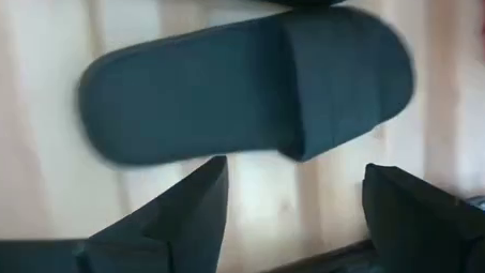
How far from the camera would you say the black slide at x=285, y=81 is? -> 220 millimeters
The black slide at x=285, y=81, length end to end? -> 234 millimeters
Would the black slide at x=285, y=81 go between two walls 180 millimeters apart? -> yes
